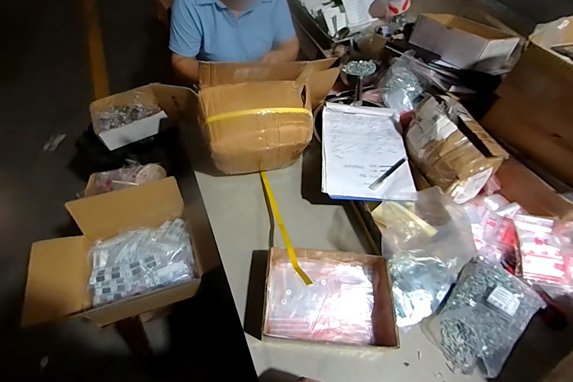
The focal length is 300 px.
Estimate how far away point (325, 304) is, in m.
0.581
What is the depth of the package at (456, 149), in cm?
73.0
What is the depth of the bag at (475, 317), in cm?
59.3
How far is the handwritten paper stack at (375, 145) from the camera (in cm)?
76.7
